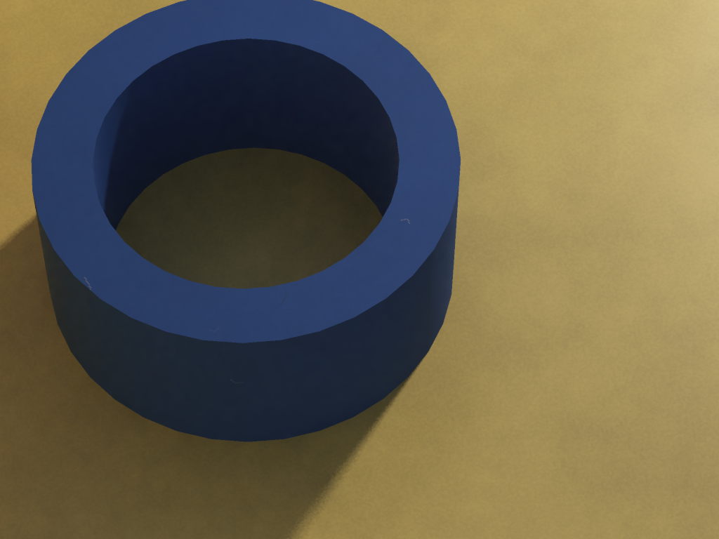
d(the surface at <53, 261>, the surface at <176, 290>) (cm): 3.6
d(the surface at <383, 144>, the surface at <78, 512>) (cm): 12.1
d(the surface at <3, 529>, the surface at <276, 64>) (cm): 13.9
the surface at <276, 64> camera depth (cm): 68.0
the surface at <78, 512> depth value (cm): 65.1
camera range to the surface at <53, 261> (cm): 64.6
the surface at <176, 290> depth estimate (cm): 63.0
